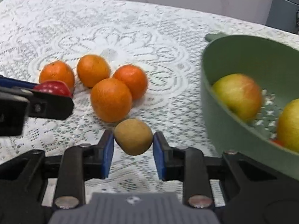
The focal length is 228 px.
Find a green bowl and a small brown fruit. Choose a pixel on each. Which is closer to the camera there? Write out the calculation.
Green bowl: at (280, 63), depth: about 27.0 cm
Small brown fruit: at (133, 136), depth: about 14.0 cm
Compare the depths: 14.0 < 27.0
Closer to the camera: small brown fruit
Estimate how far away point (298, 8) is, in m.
1.098
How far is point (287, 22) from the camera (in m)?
1.183
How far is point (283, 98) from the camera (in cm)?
27.5
